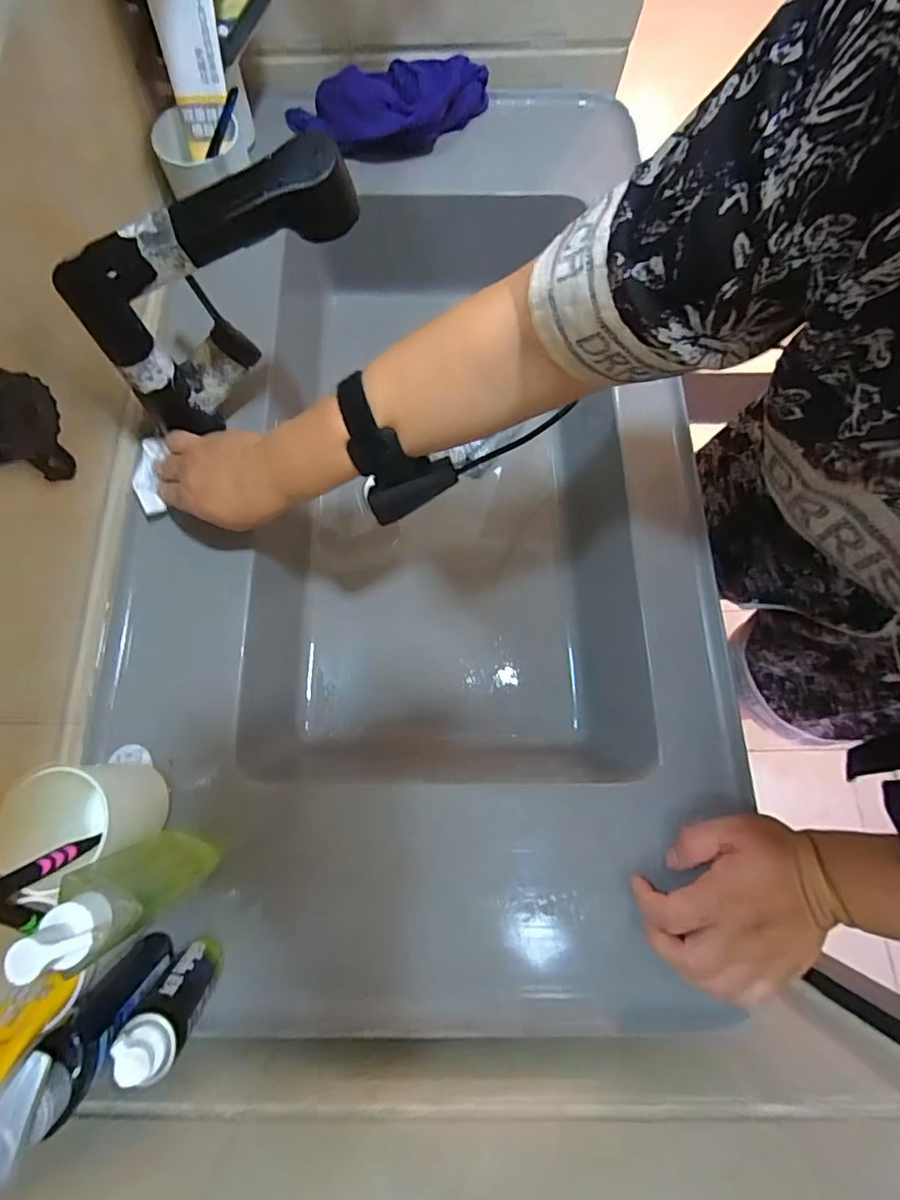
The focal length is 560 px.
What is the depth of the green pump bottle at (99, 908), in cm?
31.8
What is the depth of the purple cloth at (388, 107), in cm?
62.3
